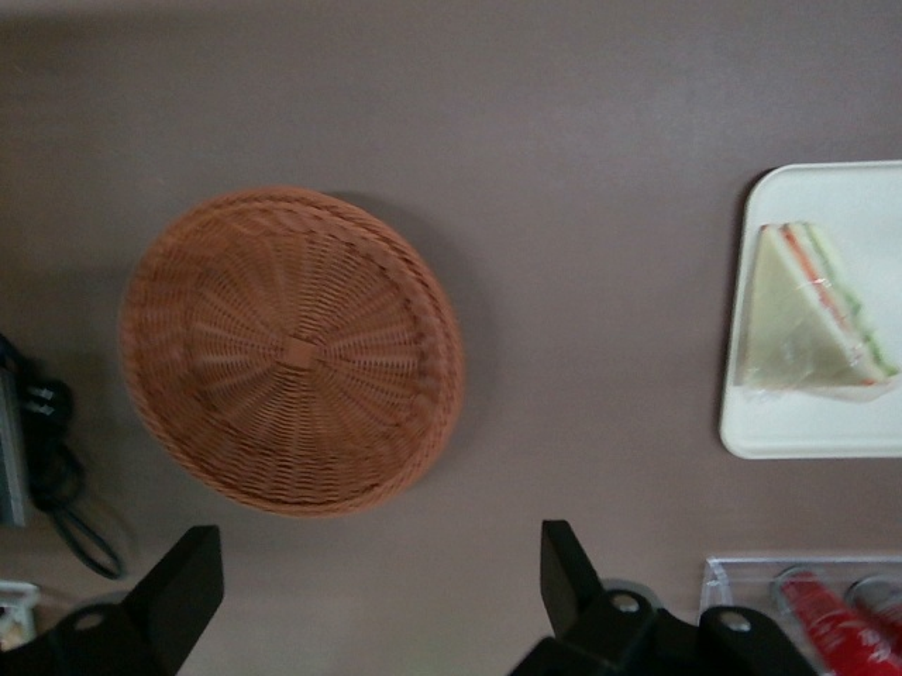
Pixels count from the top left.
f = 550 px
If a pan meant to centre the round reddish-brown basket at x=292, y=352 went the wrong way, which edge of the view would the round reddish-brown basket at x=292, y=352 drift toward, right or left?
Left

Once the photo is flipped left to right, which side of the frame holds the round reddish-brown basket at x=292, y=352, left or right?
Right

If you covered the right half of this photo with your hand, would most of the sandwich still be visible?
No

